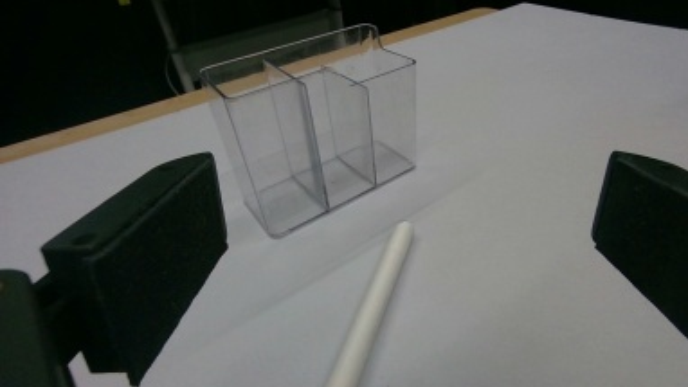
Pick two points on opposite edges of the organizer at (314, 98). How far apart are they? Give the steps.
True size ≈ 11.4 cm
Opposite edges: (298, 42), (353, 196)
Size in the image = √((353 - 298)² + (196 - 42)²) = 164 px
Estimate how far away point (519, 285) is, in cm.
21.9
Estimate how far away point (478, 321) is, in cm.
20.3
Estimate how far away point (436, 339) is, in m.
0.197
